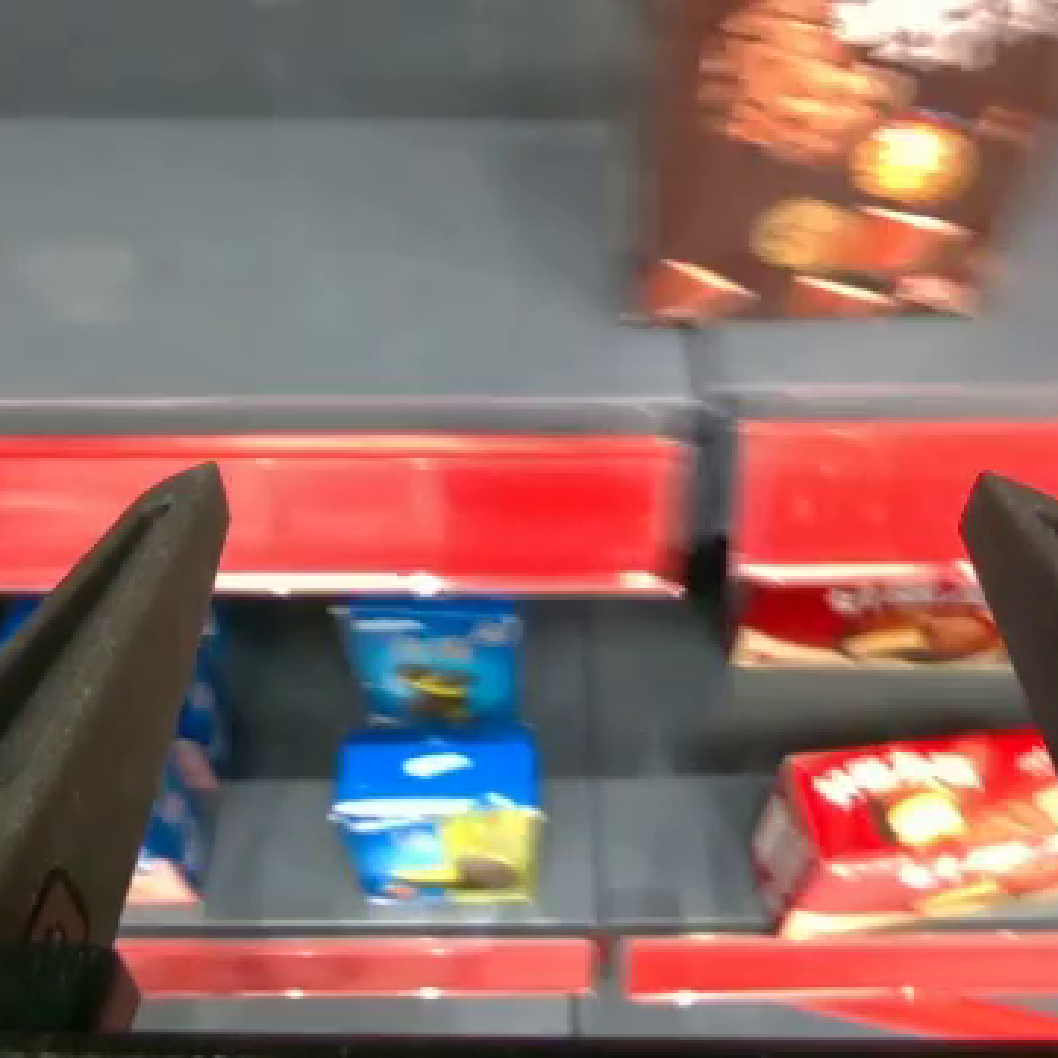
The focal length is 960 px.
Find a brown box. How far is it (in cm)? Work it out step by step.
Pixel: (841, 107)
Edges: (650, 161), (1024, 161)
Size in pixels = 1024 - 650 = 374 px
Actual size ≈ 8.6 cm
Depth = focal length · actual size / size in pixels = 960 · 8.6 / 374 = 22.1 cm
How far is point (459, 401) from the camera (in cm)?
23.3
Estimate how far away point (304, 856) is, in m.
0.556
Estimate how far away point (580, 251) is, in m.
0.272
